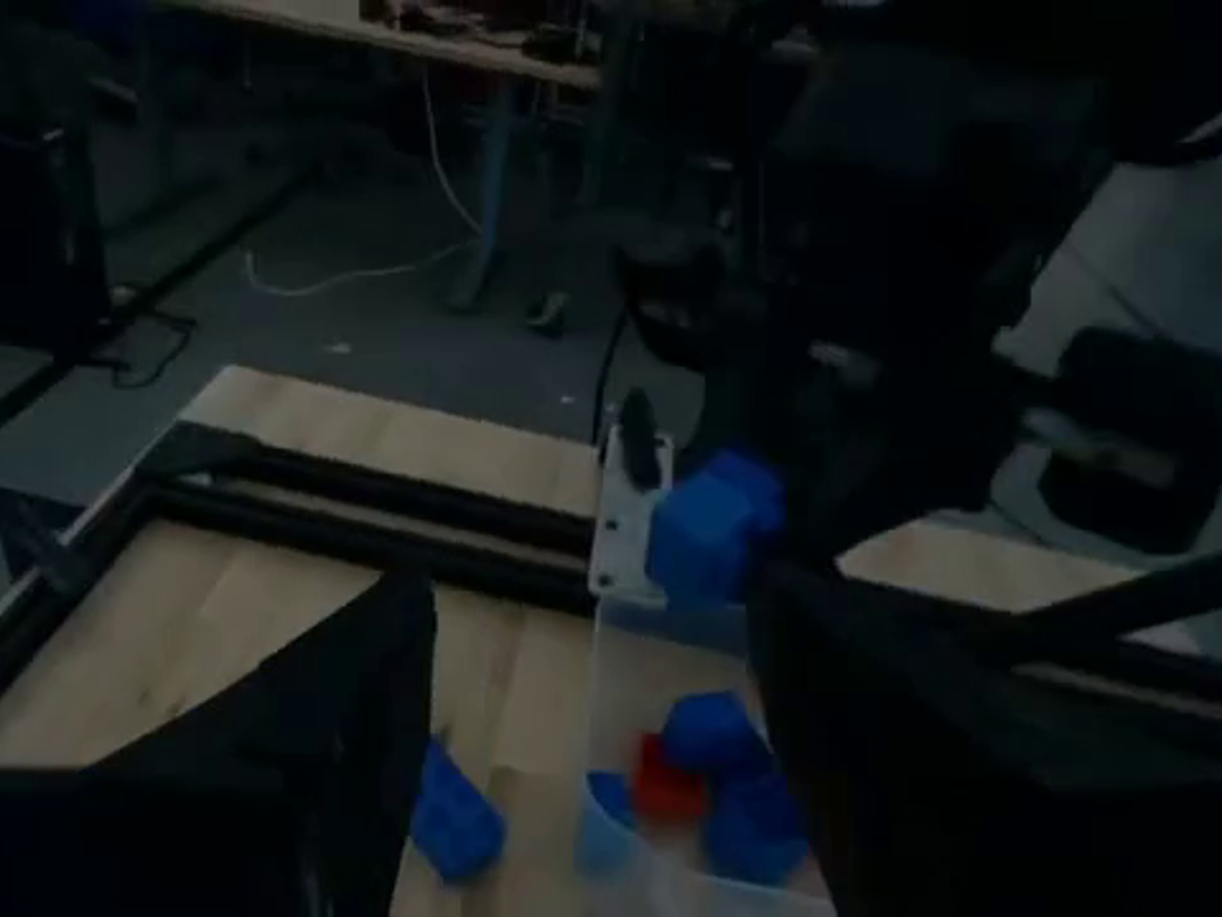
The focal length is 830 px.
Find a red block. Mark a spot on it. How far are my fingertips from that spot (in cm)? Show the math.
Where the fingertips would meet: pixel (603, 609), depth ≈ 11.0 cm
Red block: pixel (670, 798), depth ≈ 39.8 cm
Forward = object depth - fingertip depth = 39.8 - 11.0 = 28.8 cm
Right of the fingertips ≈ 5.9 cm
Down from the fingertips ≈ 14.2 cm
Total distance = √(forward² + right² + down²) = √(28.8² + 5.9² + 14.2²) = 32.6 cm
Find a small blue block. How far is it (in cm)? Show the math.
Location: (711, 737)
Opposite edges: (666, 748), (747, 718)
Size in the image = √((747 - 666)² + (748 - 718)²) = 86 px
Actual size ≈ 4.1 cm
Distance = focal length · actual size / size in the image = 830 · 4.1 / 86 = 39.6 cm
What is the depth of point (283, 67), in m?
3.250
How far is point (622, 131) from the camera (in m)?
2.367
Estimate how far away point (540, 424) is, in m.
2.087
